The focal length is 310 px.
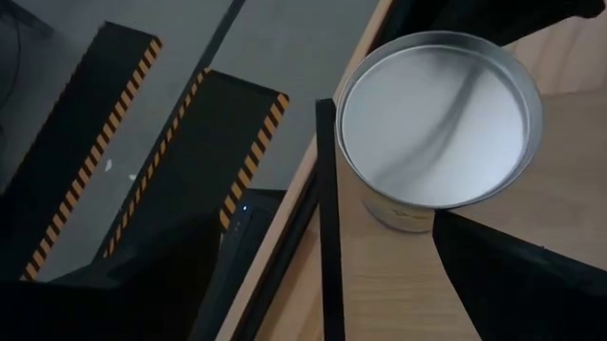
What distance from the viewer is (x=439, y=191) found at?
98 mm

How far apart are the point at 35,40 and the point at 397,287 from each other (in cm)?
264.2

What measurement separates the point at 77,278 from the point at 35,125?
89.16 inches

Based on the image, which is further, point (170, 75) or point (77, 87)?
point (77, 87)

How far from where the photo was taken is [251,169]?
1351 millimetres

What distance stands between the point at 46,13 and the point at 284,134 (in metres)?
1.914

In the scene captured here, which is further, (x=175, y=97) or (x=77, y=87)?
(x=77, y=87)

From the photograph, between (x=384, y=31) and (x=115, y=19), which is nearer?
(x=384, y=31)

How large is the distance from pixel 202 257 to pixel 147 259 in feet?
0.078

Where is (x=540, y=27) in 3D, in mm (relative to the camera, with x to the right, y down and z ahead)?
(104, -63, 133)

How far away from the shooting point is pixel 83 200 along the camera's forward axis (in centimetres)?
153.4

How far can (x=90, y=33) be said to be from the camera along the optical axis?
6.088 ft

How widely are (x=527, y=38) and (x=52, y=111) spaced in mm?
2196

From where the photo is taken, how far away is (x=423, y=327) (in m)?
0.177

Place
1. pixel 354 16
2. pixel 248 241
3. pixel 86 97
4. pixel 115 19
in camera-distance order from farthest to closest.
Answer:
pixel 115 19
pixel 86 97
pixel 354 16
pixel 248 241

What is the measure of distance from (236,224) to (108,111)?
1309 millimetres

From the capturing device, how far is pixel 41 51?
1.915 metres

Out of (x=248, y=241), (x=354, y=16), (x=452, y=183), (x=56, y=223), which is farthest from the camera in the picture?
(x=56, y=223)

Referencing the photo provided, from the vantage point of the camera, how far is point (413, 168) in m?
0.104

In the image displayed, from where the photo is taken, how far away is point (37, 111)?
1.783 meters

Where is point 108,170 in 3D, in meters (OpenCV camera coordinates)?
(-0.976, 0.000, 1.544)

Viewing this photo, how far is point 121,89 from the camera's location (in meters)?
1.665

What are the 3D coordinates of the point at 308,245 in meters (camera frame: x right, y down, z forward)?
(0.006, 0.085, 0.354)
